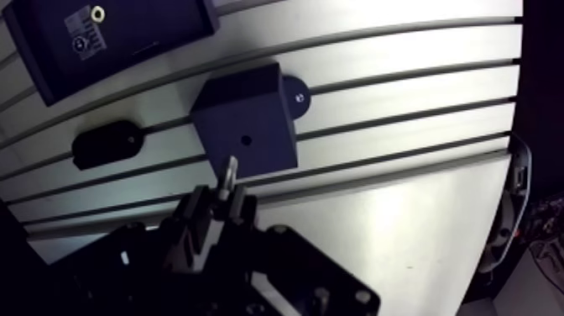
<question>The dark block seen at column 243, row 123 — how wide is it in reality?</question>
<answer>7.6 centimetres</answer>
